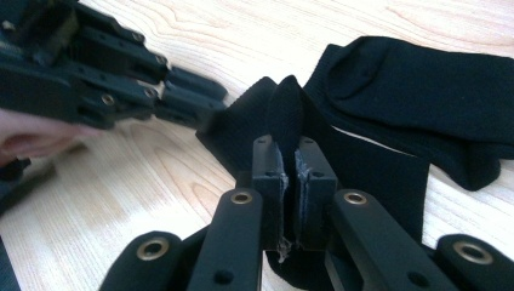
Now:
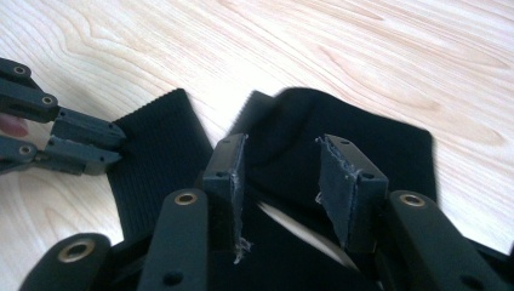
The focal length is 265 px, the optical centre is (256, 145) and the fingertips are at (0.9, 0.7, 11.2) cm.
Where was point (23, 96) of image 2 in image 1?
[142, 54]
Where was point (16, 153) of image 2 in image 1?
[142, 94]
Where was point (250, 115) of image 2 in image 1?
[328, 62]
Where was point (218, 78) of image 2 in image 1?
[292, 40]
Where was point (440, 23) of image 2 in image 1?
out of view
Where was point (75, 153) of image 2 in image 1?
[189, 99]
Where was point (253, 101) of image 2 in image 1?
[329, 52]
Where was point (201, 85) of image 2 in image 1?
[278, 47]
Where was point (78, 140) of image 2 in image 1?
[189, 89]
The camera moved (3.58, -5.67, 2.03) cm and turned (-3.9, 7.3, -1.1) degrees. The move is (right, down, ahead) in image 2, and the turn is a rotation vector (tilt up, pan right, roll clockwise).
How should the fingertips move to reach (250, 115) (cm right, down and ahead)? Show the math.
Same point in image 1: (328, 62)
Lens distortion: small
Without the rotation = (328, 62) rotated by (3.9, -7.3, 1.1) degrees = (296, 45)
Parallax in y = 45 - 115 = -70 px
Pixels from centre = 45 - 145 = -100 px
Depth = (focal length * move down - pixels from centre * move ahead) / parallax = (265 * (-5.67) - (-100) * 2.03) / (-70) = (-1502.55 - (-203)) / (-70) = -1299.55 / (-70) = 18.6 cm
Right of the camera = (x - centre x) * depth / focal length = (250 - 256) * 18.6 / 265 = -0.4 cm
Down from the camera = (y - centre y) * depth / focal length = (115 - 145) * 18.6 / 265 = -2.1 cm
Offset = (right, down, depth) - fingertips = (-0.4, -2.1, 18.6) - (0.9, 0.7, 11.2) = (-1.3, -2.8, 7.4) cm
Is that point where the fingertips would close? no
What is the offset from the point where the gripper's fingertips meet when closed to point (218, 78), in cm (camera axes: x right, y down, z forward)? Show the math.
Same point in image 1: (292, 40)
Lens distortion: small
Without the rotation = (292, 40) rotated by (3.9, -7.3, 1.1) degrees = (261, 20)
Parallax in y = 20 - 78 = -58 px
Pixels from centre = 20 - 145 = -125 px
Depth = (focal length * move down - pixels from centre * move ahead) / parallax = (265 * (-5.67) - (-125) * 2.03) / (-58) = (-1502.55 - (-253.75)) / (-58) = -1248.8 / (-58) = 21.5 cm
Right of the camera = (x - centre x) * depth / focal length = (218 - 256) * 21.5 / 265 = -3.1 cm
Down from the camera = (y - centre y) * depth / focal length = (78 - 145) * 21.5 / 265 = -5.4 cm
Offset = (right, down, depth) - fingertips = (-3.1, -5.4, 21.5) - (0.9, 0.7, 11.2) = (-4.0, -6.1, 10.3) cm
Is that point where the fingertips would close? no
